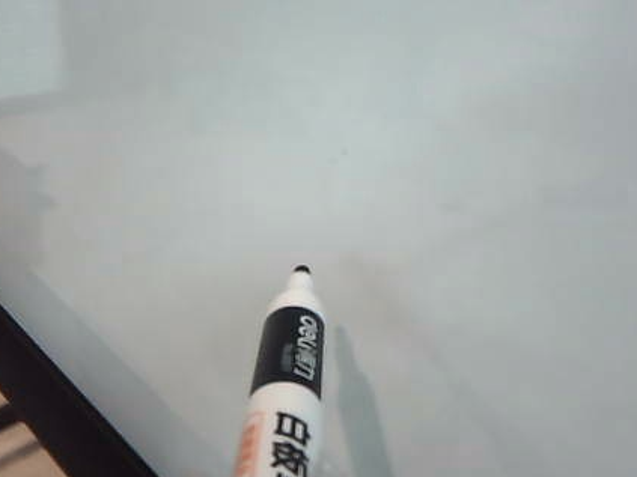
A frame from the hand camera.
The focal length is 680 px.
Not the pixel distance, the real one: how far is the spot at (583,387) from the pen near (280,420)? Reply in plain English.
The distance is about 92 mm.
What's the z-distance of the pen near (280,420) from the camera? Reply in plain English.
That's 122 mm.
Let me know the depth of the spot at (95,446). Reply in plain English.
About 429 mm from the camera.
